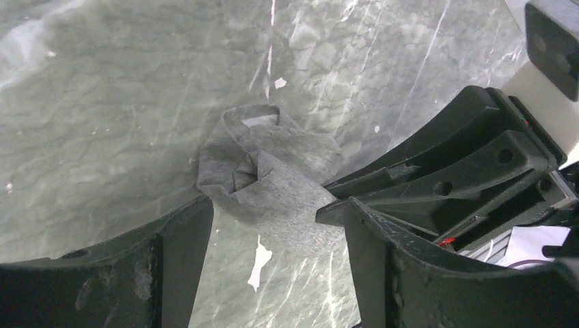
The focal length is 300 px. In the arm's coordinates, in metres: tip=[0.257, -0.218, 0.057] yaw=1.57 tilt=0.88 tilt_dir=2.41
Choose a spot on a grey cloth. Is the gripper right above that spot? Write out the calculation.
Grey cloth: pixel (268, 160)
Spot straight below the gripper: (236, 179)
Error right in the image ≈ 0.018 m
Error up in the image ≈ 0.011 m
Image right, in the arm's axes = (cos(yaw), sin(yaw)) = (cos(1.57), sin(1.57)) = (0.001, 1.000)
Image up, in the arm's axes = (-sin(yaw), cos(yaw)) = (-1.000, 0.001)
Move = error right * image right + error up * image up = 0.018 * (0.001, 1.000) + 0.011 * (-1.000, 0.001) = (-0.011, 0.018) m
New position = tip + move = (0.257, -0.218) + (-0.011, 0.018) = (0.246, -0.200) m
Distance to move = sqrt((-0.011)^2 + 0.018^2) = 0.021 m
Lined up (within 0.02 m)? 0.021 >= 0.02, so no
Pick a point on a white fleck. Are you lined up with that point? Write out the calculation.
White fleck: pixel (264, 254)
Spot straight below the gripper: (236, 179)
Error right in the image ≈ 0.025 m
Error up in the image ≈ -0.065 m
Image right, in the arm's axes = (cos(yaw), sin(yaw)) = (cos(1.57), sin(1.57)) = (0.001, 1.000)
Image up, in the arm's axes = (-sin(yaw), cos(yaw)) = (-1.000, 0.001)
Move = error right * image right + error up * image up = 0.025 * (0.001, 1.000) + (-0.065) * (-1.000, 0.001) = (0.065, 0.025) m
New position = tip + move = (0.257, -0.218) + (0.065, 0.025) = (0.322, -0.193) m
Distance to move = sqrt(0.065^2 + 0.025^2) = 0.070 m
Lined up (within 0.02 m)? 0.070 >= 0.02, so no
